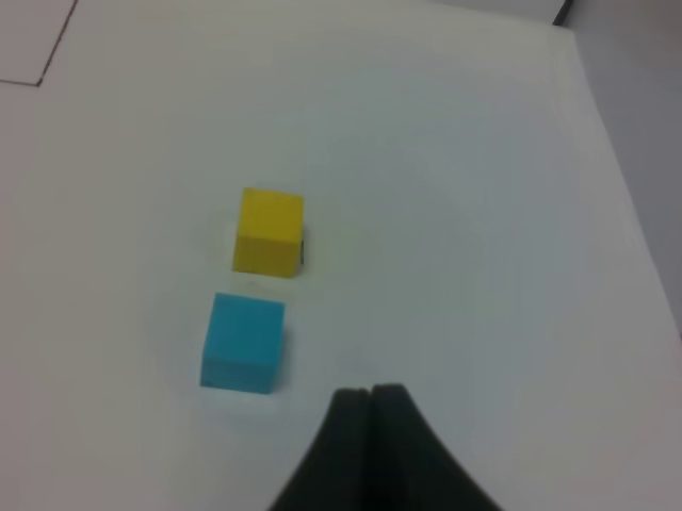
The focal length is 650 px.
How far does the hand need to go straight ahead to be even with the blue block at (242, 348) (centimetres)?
20.5
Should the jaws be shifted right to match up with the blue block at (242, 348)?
No.
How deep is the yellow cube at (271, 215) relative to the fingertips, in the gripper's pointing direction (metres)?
0.285
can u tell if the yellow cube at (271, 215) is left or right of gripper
left
